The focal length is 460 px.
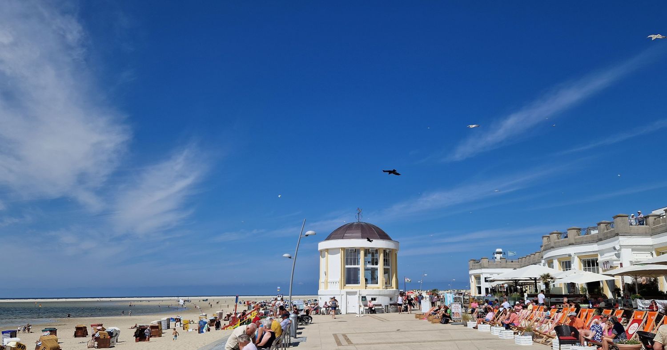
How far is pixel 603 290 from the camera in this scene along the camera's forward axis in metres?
23.7

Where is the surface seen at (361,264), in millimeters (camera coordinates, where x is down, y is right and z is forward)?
(5788, 1795, 29922)

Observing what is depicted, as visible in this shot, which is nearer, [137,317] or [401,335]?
[401,335]

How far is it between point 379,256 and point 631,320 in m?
20.1

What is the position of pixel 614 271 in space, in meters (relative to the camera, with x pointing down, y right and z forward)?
(3.25, 9.45, 15.57)

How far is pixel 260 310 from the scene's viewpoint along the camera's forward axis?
35438mm

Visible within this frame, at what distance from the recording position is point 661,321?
9680 millimetres

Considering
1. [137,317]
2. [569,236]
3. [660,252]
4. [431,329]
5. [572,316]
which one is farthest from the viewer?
[137,317]

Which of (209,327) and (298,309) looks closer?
(298,309)

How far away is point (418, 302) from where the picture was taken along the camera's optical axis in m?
36.3

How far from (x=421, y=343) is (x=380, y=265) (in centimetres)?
1793

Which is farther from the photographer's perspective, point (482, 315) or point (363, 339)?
point (482, 315)

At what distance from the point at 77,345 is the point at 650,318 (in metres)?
25.2

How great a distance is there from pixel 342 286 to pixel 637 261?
1596cm

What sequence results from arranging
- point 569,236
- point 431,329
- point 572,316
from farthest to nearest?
point 569,236 > point 431,329 > point 572,316

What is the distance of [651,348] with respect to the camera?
888cm

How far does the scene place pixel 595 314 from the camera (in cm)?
1205

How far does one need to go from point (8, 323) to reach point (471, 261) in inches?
1884

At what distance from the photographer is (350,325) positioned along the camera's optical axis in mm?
19391

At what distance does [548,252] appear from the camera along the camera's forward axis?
29.4 meters

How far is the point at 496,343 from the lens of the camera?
1235 cm

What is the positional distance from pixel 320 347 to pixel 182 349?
9465 mm

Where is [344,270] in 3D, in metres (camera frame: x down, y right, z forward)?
(6.13, 0.70, 29.89)
